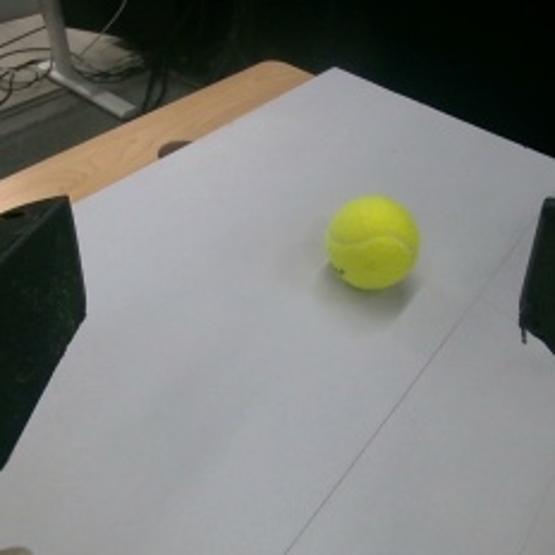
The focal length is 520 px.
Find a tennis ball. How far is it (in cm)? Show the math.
Location: (374, 242)
Opposite edges: (373, 194), (373, 290)
Apparent size = 290 − 194 = 96 px
Actual size ≈ 6.7 cm
Depth = focal length × actual size ÷ apparent size = 520 × 6.7 ÷ 96 = 36.3 cm
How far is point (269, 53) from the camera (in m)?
1.609
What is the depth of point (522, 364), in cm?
35.3
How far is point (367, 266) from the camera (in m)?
0.353
